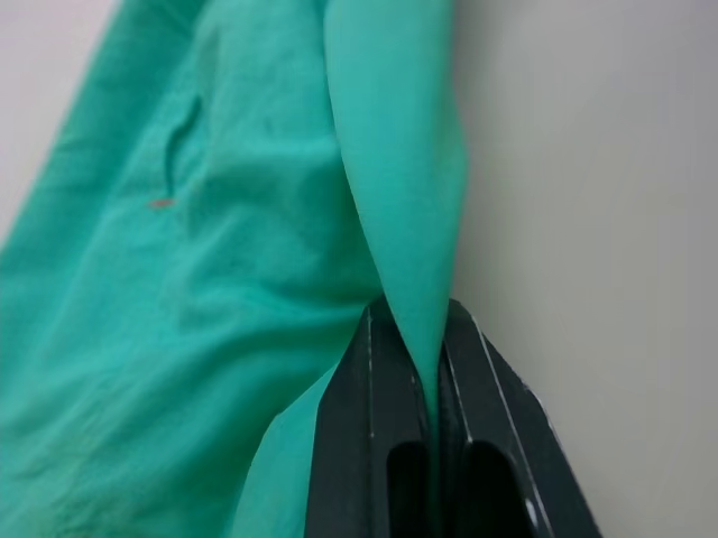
Does the camera see pixel (221, 370) at a greater distance than pixel (80, 356)?
A. No
B. Yes
A.
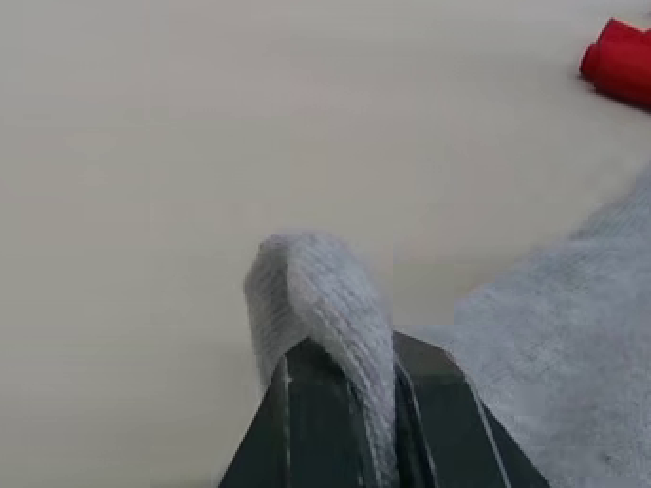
Does the camera see pixel (306, 475) at a greater distance than pixel (604, 333)?
A. Yes
B. No
B.
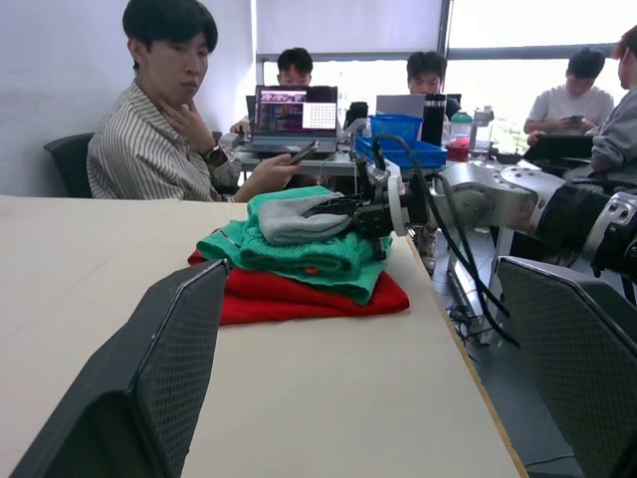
Does the camera see pixel (46, 302) at a greater distance than pixel (561, 379)?
A. Yes
B. No
A.
